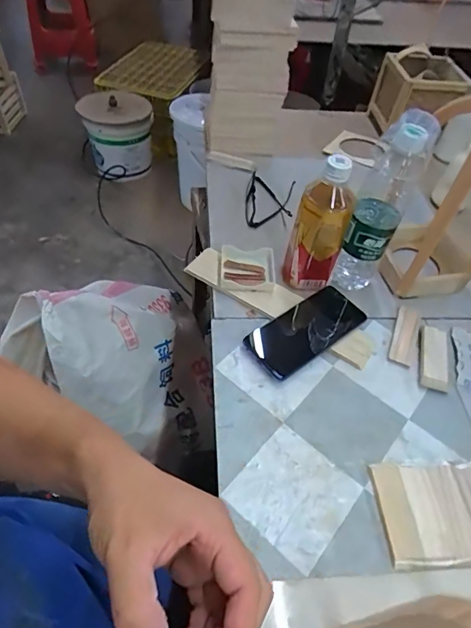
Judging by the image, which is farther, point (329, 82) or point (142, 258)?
point (142, 258)

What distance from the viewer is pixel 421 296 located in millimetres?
616

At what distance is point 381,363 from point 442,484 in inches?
6.22

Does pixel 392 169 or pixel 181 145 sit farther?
pixel 181 145

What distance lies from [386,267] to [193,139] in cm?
112.3

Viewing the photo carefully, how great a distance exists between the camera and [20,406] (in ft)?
1.111

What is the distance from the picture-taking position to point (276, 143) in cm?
78.2

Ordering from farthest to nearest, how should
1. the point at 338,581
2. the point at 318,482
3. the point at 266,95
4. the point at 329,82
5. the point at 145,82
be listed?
the point at 145,82
the point at 329,82
the point at 266,95
the point at 318,482
the point at 338,581

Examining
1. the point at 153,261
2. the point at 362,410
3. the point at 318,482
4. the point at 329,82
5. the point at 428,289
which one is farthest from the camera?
the point at 153,261

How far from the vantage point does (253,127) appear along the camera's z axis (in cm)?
78.8

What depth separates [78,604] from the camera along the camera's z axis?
0.423m

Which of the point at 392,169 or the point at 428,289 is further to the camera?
the point at 428,289

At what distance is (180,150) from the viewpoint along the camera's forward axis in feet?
5.278

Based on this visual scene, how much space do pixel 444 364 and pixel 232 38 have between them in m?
0.573

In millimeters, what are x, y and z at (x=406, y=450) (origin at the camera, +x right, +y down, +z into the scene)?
(187, 150, 466)

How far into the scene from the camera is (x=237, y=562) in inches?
9.73

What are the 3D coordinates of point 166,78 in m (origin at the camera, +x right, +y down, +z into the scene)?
(-0.328, -1.121, 2.024)

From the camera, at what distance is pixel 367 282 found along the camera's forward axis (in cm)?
61.5

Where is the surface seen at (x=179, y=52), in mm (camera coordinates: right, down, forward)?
(-273, -1281, 2083)

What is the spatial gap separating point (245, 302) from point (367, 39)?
119.7 cm

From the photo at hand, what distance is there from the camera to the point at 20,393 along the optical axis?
34.9 cm

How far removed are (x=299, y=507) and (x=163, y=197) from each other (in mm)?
1604

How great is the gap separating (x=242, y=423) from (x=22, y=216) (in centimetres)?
167.2
